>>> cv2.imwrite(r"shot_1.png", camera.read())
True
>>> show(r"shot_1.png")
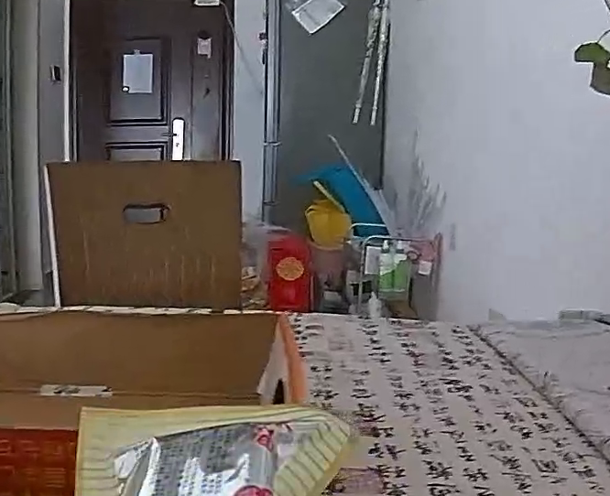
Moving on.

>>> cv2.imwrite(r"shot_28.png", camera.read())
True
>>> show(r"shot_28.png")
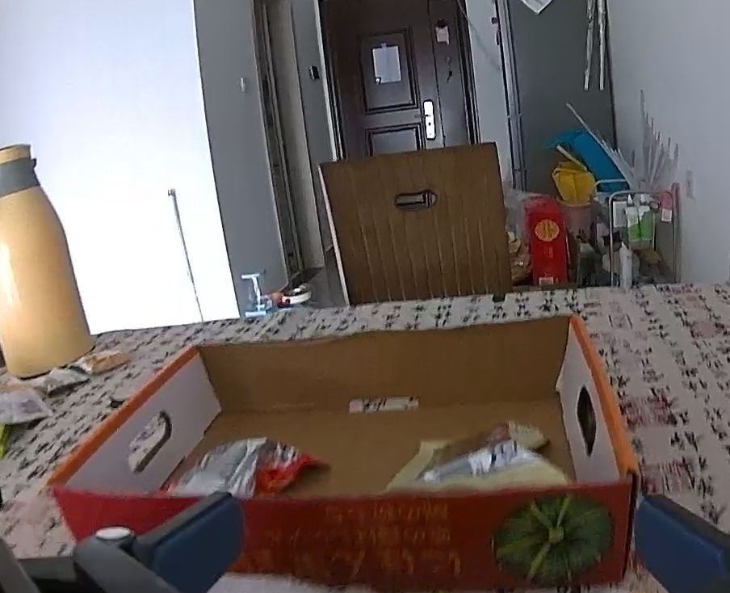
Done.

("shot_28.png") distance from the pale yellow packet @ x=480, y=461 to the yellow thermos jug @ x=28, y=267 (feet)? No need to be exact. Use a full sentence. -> From the pale yellow packet @ x=480, y=461 to the yellow thermos jug @ x=28, y=267 it is 2 feet.
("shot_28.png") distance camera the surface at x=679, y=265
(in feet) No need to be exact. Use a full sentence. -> Measured from the camera, the surface at x=679, y=265 is 6 feet away.
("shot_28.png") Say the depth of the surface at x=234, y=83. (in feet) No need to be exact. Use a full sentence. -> Along the camera's viewing axis, the surface at x=234, y=83 is 10 feet out.
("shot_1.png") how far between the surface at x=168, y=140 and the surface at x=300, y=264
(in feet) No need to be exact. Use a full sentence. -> The distance separating the surface at x=168, y=140 and the surface at x=300, y=264 is roughly 10 feet.
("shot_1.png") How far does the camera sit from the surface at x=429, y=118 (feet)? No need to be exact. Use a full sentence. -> From the lens, the surface at x=429, y=118 is about 8 feet away.
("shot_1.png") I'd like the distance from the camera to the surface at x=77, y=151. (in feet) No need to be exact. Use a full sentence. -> The surface at x=77, y=151 has a depth from the camera of 16 feet.
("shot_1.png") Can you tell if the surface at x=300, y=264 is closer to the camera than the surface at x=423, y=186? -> yes
